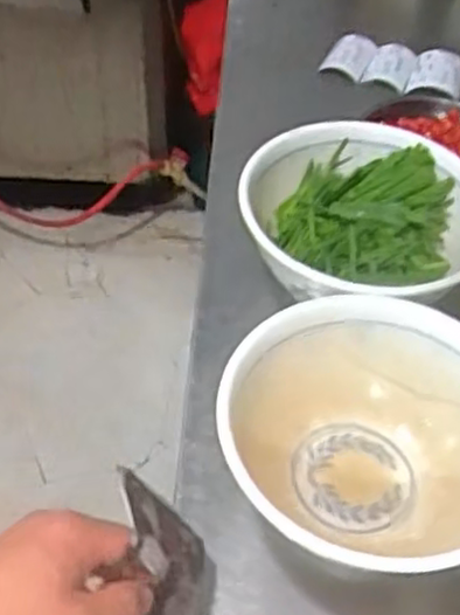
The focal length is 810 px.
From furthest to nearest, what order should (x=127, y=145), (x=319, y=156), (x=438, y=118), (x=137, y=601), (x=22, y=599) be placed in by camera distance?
(x=127, y=145) → (x=438, y=118) → (x=319, y=156) → (x=137, y=601) → (x=22, y=599)

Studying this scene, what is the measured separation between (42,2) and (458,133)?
1008mm

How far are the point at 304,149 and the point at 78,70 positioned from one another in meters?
0.966

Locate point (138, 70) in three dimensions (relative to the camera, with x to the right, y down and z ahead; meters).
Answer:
(-0.172, -0.444, 1.545)

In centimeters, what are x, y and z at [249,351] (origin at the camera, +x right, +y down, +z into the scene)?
(1.3, 3.1, 56.3)

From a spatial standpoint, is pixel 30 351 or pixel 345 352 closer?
pixel 345 352

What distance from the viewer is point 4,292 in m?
1.763

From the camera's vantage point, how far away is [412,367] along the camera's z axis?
1.967ft

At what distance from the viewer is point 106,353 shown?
1.758 m

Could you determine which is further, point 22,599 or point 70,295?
point 70,295

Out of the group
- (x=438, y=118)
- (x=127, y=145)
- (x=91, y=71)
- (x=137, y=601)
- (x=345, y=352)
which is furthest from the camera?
(x=127, y=145)

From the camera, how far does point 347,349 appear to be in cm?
60.7

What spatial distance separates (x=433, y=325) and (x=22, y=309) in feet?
4.340

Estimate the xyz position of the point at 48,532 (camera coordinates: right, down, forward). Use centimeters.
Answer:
(-9.0, 11.2, 40.0)

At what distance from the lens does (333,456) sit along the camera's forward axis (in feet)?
1.963

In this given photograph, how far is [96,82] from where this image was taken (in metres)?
1.578

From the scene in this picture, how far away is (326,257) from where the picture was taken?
70.9cm

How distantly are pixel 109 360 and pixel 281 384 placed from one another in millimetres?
1178

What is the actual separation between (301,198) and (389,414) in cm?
22.6

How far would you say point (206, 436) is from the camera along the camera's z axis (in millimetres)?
645

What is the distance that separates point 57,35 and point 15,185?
0.418m

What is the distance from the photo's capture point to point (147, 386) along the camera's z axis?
66.98 inches

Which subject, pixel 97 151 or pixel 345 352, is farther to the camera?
pixel 97 151
